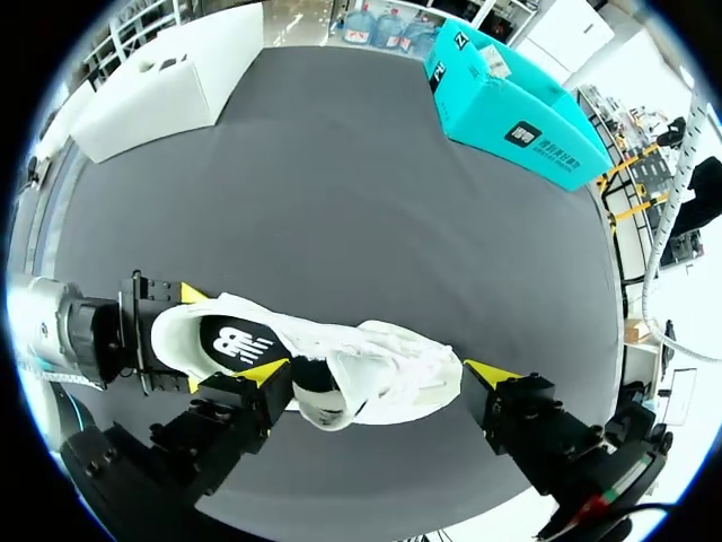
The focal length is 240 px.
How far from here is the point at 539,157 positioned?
345mm

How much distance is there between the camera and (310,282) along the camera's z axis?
255 mm

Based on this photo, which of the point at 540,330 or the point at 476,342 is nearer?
the point at 476,342

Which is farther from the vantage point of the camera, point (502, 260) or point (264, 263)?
point (502, 260)

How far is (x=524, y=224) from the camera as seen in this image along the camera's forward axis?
0.352 m

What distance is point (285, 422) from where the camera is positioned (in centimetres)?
22.0

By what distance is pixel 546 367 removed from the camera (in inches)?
12.41

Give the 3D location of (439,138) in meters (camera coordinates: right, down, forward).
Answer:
(0.103, -0.235, 0.340)

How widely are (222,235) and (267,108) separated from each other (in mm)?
224

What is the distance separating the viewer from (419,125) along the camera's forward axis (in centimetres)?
33.5

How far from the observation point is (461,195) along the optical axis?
12.83 inches

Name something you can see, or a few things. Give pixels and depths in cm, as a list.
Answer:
- insole [243, 341]: 19.2 cm

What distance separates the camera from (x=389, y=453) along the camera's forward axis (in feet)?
0.780

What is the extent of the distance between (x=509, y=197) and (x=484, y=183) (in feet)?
0.188

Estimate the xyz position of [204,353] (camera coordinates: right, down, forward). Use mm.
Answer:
(-171, 75, 179)

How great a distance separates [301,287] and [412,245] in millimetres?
142

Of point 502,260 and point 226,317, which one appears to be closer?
point 226,317

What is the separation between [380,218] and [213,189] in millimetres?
230
